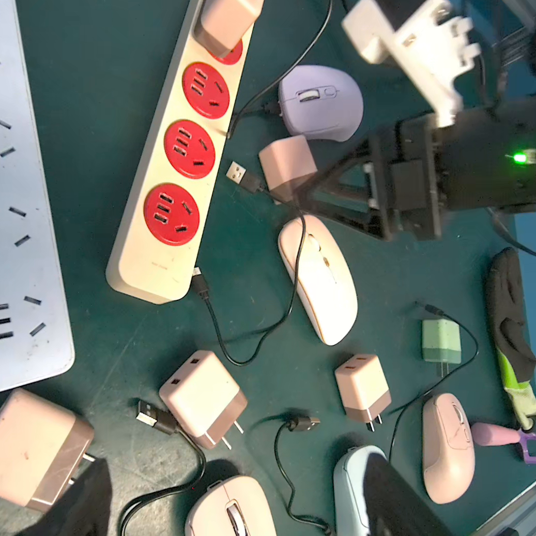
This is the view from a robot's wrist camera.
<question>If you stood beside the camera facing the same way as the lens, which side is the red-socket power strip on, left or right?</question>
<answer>Left</answer>
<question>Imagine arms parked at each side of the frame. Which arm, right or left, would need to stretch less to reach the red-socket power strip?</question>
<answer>Left</answer>
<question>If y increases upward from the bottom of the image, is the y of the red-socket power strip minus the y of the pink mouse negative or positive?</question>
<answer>Positive</answer>
